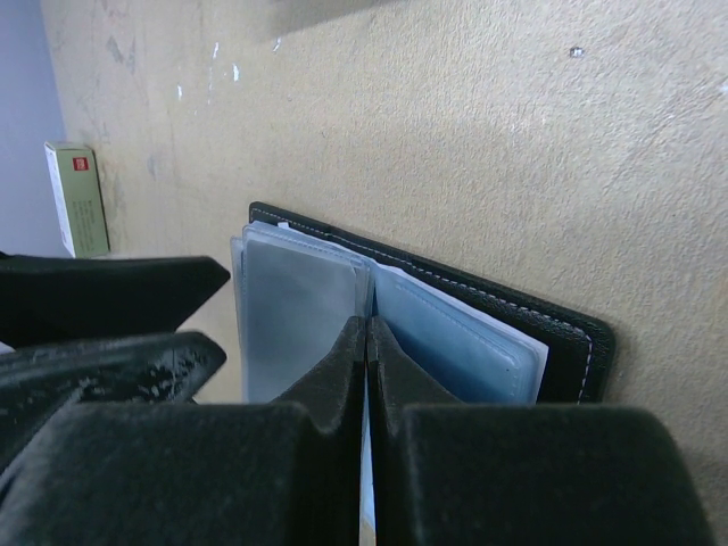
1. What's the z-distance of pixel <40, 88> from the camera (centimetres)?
About 54.3 cm.
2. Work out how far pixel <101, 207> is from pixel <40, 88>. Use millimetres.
About 221 mm.
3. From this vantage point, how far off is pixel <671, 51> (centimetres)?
About 7.7 cm.
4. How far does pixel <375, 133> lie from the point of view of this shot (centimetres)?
About 13.6 cm.
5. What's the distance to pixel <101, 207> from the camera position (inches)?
About 18.1 in.
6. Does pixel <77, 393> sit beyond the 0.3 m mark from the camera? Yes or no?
No.
